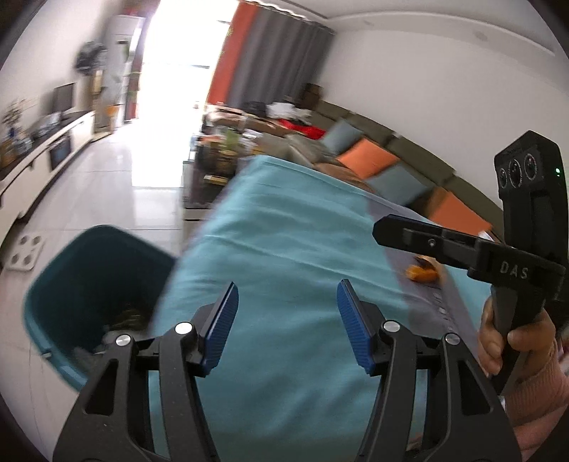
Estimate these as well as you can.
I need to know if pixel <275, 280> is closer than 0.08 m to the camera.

nope

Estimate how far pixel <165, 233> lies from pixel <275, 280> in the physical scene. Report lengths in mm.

1182

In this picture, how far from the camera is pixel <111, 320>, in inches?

8.8

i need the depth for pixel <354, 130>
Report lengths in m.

2.037

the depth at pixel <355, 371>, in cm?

12.8

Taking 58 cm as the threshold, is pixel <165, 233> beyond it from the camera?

yep

